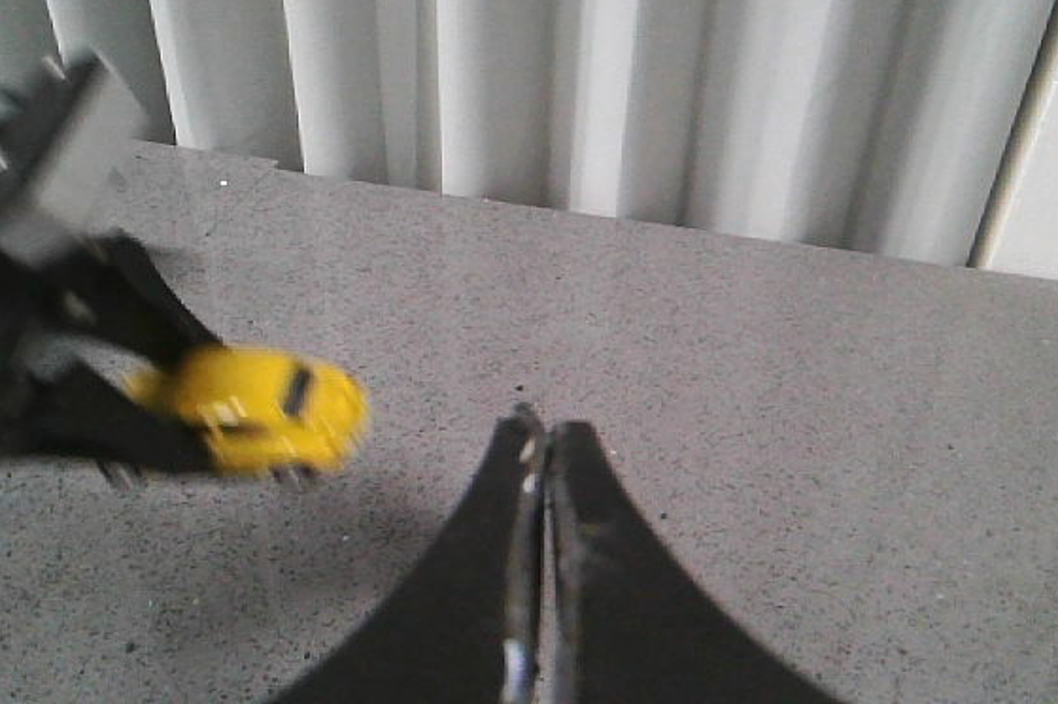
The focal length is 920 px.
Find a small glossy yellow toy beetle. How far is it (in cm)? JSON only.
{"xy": [278, 412], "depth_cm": 34.7}
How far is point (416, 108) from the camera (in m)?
0.75
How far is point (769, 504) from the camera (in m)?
0.49
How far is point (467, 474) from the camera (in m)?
0.50
